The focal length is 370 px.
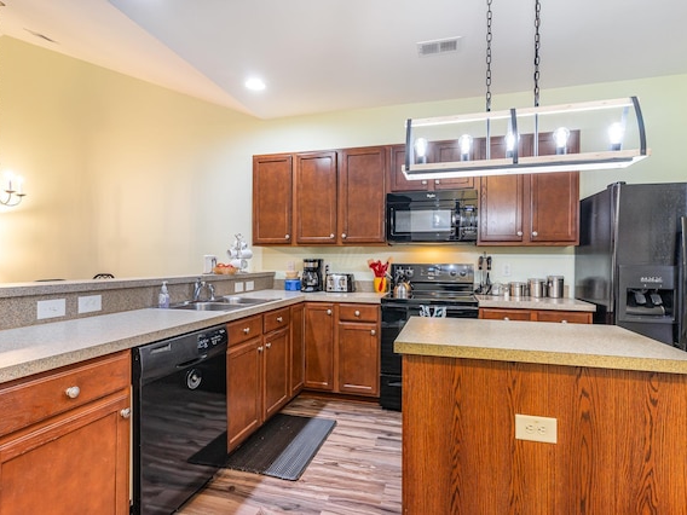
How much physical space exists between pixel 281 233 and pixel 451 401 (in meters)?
2.75

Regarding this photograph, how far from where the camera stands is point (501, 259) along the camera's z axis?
358 centimetres

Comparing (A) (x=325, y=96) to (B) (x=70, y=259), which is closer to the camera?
(A) (x=325, y=96)

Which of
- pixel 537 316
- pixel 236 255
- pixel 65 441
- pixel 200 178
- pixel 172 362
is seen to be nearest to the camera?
pixel 65 441

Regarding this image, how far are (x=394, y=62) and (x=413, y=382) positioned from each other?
8.30 feet

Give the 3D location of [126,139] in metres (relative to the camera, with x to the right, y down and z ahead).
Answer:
(-2.86, -1.55, 4.87)

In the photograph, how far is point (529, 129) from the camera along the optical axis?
3.39 metres

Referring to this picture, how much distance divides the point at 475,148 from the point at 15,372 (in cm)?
341

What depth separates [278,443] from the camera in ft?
8.56

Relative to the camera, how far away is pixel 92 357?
1418 millimetres

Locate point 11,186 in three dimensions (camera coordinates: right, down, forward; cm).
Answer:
(-409, -87, 454)

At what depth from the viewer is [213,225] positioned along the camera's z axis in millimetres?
4455

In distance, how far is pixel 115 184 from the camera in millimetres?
4942

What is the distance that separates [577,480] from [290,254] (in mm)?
3318

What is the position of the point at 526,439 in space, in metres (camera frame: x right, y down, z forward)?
(0.68, 0.67, 1.37)

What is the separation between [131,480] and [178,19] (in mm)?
2736

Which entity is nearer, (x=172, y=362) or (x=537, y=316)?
(x=172, y=362)

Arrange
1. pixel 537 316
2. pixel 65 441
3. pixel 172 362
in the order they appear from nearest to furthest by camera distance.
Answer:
1. pixel 65 441
2. pixel 172 362
3. pixel 537 316

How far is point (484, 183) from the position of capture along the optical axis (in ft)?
10.8

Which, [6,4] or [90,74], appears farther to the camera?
[90,74]

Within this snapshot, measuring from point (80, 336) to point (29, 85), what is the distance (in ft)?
18.5

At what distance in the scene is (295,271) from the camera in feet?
13.2

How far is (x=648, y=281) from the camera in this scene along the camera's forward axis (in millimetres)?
2592
